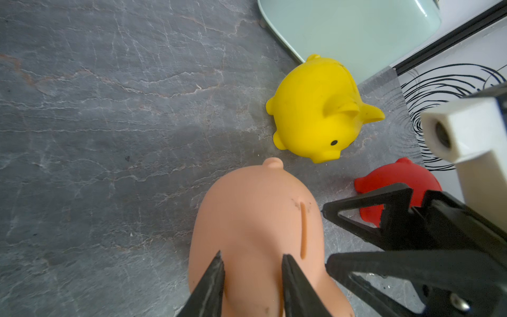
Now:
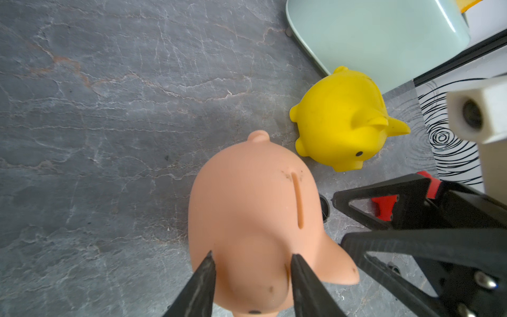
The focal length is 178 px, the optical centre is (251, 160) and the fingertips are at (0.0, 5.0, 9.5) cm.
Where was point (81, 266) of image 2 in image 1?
[27, 283]
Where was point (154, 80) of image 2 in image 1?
[111, 76]
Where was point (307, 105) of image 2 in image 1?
[280, 95]
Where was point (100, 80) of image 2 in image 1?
[46, 78]
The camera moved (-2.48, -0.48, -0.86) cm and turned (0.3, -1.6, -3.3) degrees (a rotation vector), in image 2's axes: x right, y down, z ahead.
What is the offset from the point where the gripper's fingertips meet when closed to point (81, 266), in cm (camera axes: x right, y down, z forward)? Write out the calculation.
Match in image 1: (27, 283)
Lens distortion: small
Without the rotation = (27, 283) rotated by (-0.3, 1.6, 3.3) degrees = (32, 268)
Disparity in x = 32 - 81 = -49 px
Pixels from centre = 32 - 251 = -219 px
Depth = (focal length * move right - pixels from centre * move ahead) / disparity = (178 * (-2.48) - (-219) * (-0.86)) / (-49) = (-441.44 - 188.34) / (-49) = -629.78 / (-49) = 12.9 cm
Right of the camera ≈ -12.4 cm
Down from the camera ≈ 7.3 cm
From the fingertips = (right, down, depth) - fingertips = (-12.4, 7.3, 12.9) - (0.0, 5.0, 9.5) = (-12.4, 2.3, 3.4) cm
If I closed now, would that point be between the fingertips? no
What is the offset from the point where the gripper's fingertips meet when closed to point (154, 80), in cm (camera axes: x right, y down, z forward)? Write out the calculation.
Match in image 1: (111, 76)
Lens distortion: small
Without the rotation = (111, 76) rotated by (-0.3, 1.6, 3.3) degrees = (124, 71)
Disparity in x = 124 - 154 = -30 px
Pixels from centre = 124 - 251 = -127 px
Depth = (focal length * move right - pixels from centre * move ahead) / disparity = (178 * (-2.48) - (-127) * (-0.86)) / (-30) = (-441.44 - 109.22) / (-30) = -550.66 / (-30) = 18.4 cm
Right of the camera ≈ -10.1 cm
Down from the camera ≈ -7.7 cm
From the fingertips = (right, down, depth) - fingertips = (-10.1, -7.7, 18.4) - (0.0, 5.0, 9.5) = (-10.1, -12.7, 8.9) cm
If I closed now, would that point be between the fingertips? no
